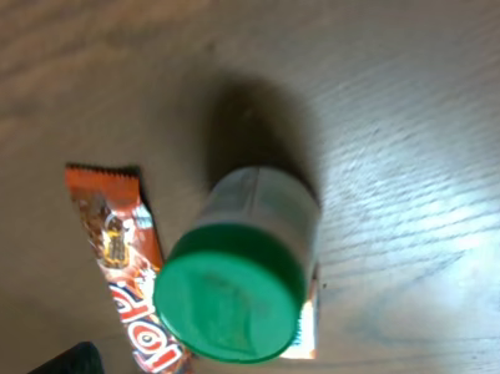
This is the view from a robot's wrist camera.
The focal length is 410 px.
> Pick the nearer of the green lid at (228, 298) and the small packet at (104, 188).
green lid
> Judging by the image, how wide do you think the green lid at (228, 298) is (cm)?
6.1
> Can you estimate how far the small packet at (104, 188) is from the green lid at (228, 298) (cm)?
12.7
